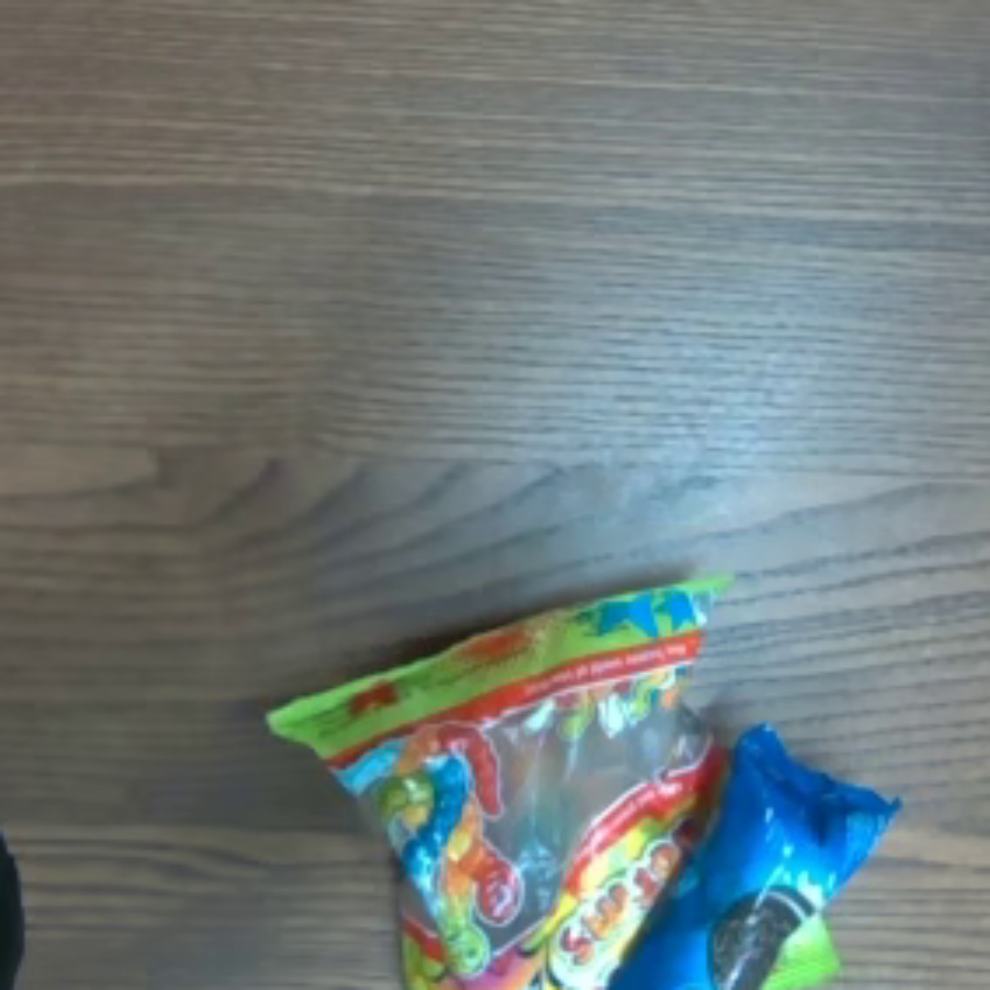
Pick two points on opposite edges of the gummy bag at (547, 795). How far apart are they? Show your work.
Actual size ≈ 11.2 cm
Opposite edges: (489, 635), (612, 974)
Size in the image = √((612 - 489)² + (974 - 635)²) = 361 px
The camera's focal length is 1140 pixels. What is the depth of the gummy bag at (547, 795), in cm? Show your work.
Distance from the camera = focal length · actual size / size in the image = 1140 · 11.2 / 361 = 35.4 cm
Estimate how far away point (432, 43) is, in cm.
38.9
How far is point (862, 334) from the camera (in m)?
0.402
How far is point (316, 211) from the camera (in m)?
0.383
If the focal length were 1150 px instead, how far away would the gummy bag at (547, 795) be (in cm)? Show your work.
Distance from the camera = focal length · actual size / size in the image = 1150 · 11.2 / 361 = 35.7 cm
